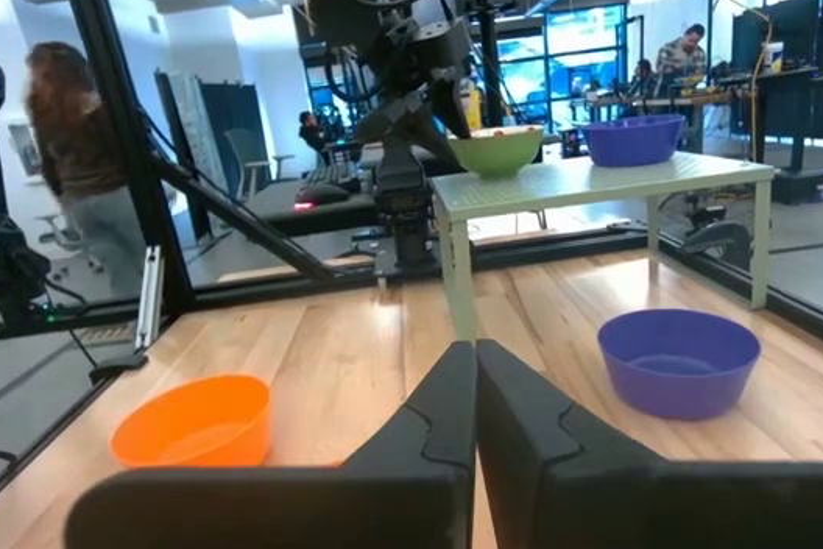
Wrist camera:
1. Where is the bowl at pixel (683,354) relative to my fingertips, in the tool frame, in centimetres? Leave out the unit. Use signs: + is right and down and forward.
+21.8, +17.1, +30.4
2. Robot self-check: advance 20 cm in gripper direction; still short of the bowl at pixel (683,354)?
Yes
